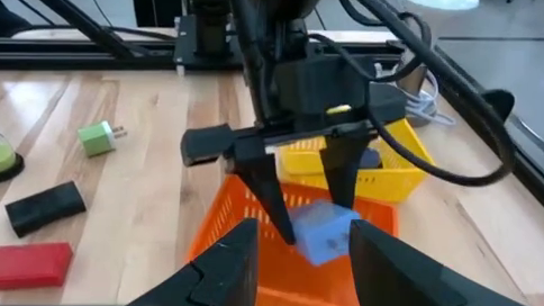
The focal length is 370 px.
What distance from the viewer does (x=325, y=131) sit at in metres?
0.287

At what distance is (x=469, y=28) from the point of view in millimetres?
3440

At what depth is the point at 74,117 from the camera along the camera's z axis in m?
0.485

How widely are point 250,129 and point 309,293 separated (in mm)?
149

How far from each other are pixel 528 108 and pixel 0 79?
2.888 meters

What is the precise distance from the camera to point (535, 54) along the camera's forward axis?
315.4 centimetres

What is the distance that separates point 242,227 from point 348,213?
0.633 ft

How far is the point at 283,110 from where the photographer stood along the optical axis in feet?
0.881

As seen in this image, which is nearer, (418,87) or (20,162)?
(20,162)

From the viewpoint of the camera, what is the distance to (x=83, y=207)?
35.4 cm

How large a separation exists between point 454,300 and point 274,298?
0.212m

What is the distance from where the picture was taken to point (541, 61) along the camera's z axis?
305.9cm

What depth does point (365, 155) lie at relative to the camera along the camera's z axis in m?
0.420

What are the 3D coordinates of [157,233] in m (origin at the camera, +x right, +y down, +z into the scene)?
(-0.109, 0.077, 0.346)

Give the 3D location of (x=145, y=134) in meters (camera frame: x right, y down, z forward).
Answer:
(-0.161, -0.023, 0.467)

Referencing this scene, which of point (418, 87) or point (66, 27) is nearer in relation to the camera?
point (418, 87)

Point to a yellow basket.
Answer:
(387, 183)

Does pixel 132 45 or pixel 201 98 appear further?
pixel 132 45
